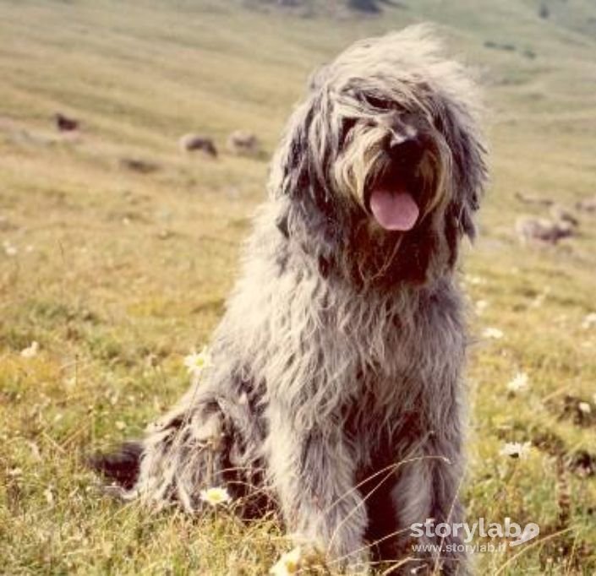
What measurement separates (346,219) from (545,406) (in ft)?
14.8

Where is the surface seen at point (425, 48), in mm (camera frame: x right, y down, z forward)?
(711, -1336, 5516)

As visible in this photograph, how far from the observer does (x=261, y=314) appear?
5.47 meters

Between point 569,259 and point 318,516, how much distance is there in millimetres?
33568

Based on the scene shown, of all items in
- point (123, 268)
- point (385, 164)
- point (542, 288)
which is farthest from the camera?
point (542, 288)

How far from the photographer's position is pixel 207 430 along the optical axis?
5.52 metres

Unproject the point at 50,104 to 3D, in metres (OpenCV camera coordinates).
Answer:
(-14.56, -10.80, 58.16)

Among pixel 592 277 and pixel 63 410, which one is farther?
pixel 592 277

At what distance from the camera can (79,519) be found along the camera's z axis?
4.39 meters

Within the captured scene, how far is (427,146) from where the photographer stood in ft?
15.2

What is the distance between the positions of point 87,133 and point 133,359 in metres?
44.2

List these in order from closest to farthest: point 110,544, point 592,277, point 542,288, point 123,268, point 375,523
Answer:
point 110,544 → point 375,523 → point 123,268 → point 542,288 → point 592,277

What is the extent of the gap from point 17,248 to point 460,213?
11239mm

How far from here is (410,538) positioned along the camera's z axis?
5.21 meters

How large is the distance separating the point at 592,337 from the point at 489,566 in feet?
26.5

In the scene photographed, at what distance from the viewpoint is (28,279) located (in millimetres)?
12000

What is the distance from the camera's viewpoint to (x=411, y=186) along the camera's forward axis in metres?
4.82

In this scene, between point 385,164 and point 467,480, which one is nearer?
point 385,164

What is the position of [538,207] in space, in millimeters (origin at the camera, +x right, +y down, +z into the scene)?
(14690, -4923, 60344)

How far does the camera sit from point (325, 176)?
4973 mm

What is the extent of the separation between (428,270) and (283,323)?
2.74 feet

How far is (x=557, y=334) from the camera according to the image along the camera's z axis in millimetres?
12766

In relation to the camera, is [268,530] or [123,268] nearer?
[268,530]
